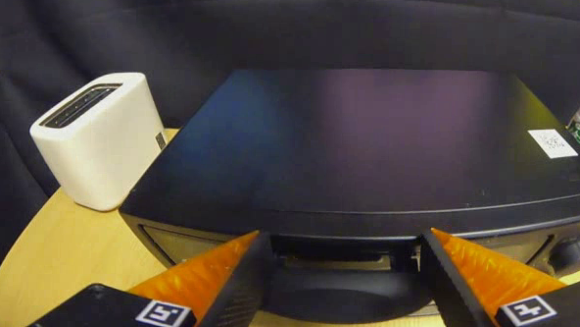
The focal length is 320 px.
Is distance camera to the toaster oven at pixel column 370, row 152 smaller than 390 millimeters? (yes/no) yes
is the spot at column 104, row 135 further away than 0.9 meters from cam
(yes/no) no
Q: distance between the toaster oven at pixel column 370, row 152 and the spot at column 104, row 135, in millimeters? roughly 375 millimeters
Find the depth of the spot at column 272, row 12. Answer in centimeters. roughly 54.1 centimeters
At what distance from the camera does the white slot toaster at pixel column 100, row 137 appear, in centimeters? roughly 39.3 centimeters
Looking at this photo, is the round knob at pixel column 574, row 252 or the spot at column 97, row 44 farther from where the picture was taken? the spot at column 97, row 44
